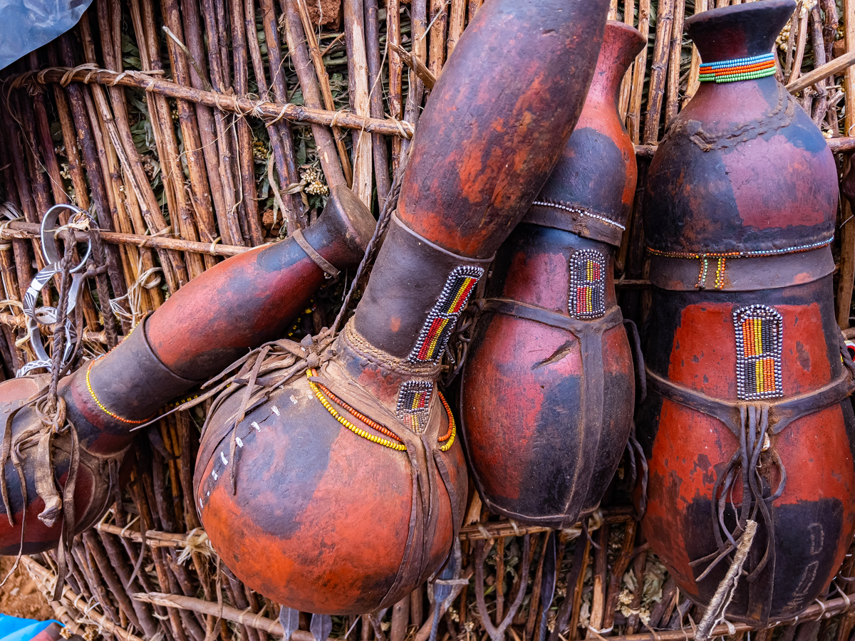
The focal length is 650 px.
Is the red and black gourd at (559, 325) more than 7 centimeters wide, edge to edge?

yes

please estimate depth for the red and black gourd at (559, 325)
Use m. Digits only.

0.443

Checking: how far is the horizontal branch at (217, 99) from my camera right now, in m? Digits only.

0.515

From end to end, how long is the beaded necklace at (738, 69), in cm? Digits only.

5.4

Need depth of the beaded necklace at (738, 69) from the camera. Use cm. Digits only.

45.4

